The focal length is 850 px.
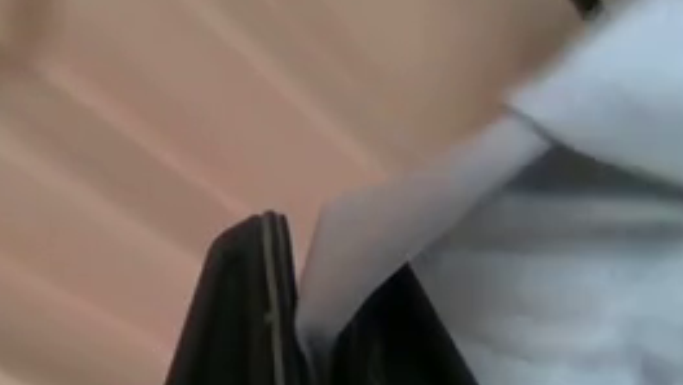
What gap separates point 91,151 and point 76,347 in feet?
0.570

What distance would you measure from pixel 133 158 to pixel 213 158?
85 millimetres

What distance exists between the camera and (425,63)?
3.328 ft

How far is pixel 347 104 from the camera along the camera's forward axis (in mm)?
924

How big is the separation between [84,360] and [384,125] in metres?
0.433

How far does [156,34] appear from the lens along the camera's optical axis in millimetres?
739

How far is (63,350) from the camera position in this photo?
2.320 feet

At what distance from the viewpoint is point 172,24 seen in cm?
74.4

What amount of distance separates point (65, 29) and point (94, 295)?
23.1 centimetres

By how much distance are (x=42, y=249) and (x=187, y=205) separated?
5.78 inches

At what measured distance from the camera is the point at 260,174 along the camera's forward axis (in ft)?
2.768

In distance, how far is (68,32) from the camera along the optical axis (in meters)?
0.694

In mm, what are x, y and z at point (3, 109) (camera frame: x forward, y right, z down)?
(644, -263, -65)

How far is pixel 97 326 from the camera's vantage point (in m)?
0.742

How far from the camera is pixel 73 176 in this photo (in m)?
0.685

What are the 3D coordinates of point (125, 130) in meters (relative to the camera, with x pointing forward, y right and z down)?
(0.754, -0.195, -0.056)

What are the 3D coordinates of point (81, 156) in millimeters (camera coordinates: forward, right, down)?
(698, -219, -31)
